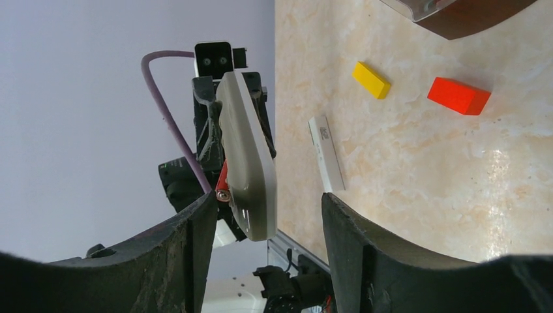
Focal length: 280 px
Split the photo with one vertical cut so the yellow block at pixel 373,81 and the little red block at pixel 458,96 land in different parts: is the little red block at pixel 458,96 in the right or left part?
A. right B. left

A

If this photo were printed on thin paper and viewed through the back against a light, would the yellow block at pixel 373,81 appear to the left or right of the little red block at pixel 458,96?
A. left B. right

B

